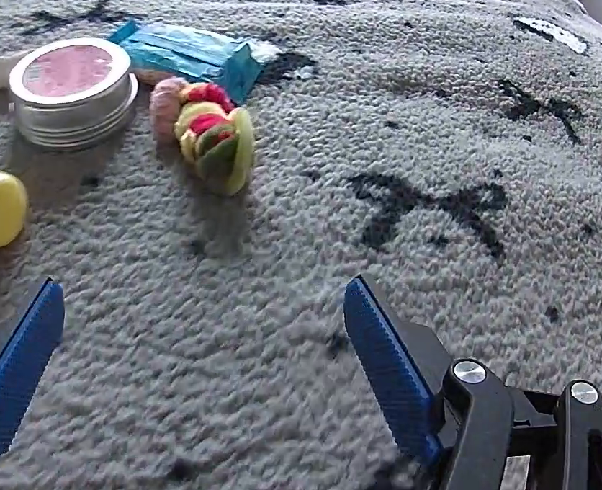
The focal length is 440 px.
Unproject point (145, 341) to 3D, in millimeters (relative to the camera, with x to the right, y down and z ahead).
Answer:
(-51, 34, 143)

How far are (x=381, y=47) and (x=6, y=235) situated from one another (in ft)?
0.869

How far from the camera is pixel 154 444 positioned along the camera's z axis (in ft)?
0.398

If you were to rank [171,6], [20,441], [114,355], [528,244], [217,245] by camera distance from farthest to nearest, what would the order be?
[171,6] > [528,244] > [217,245] > [114,355] > [20,441]

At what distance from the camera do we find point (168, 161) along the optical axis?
197mm

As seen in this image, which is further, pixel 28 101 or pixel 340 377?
pixel 28 101

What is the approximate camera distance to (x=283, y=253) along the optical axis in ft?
0.566

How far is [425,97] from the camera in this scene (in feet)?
0.862

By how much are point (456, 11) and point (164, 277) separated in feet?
1.157

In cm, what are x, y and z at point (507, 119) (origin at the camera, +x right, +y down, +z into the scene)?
(14.0, -7.4, 26.3)

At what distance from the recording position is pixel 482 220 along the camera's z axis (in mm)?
199

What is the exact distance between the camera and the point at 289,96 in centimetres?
24.1

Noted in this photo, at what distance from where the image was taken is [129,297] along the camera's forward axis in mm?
152

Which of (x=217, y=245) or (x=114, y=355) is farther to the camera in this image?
(x=217, y=245)

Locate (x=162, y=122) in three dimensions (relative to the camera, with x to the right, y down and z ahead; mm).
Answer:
(-67, -59, 202)

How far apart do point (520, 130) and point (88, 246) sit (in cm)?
25.9

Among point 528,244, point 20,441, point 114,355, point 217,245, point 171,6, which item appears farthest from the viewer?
point 171,6

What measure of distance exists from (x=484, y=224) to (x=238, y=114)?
0.406 ft

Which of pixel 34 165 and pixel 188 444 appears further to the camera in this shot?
pixel 34 165

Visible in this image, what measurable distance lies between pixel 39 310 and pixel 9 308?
0.065 metres

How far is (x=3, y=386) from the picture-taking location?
0.070m

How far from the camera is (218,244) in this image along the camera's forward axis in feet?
0.561

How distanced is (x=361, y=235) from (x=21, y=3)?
34.1 cm
